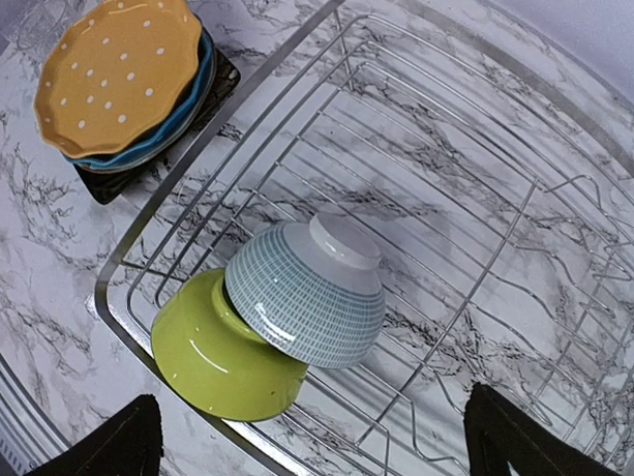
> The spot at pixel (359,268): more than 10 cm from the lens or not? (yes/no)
Yes
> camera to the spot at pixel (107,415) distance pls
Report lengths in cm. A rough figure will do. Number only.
29
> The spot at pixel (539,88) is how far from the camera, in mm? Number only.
316
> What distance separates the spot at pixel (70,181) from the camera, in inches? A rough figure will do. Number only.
13
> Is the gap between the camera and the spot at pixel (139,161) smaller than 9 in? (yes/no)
No
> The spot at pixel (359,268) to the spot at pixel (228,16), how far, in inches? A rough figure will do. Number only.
14
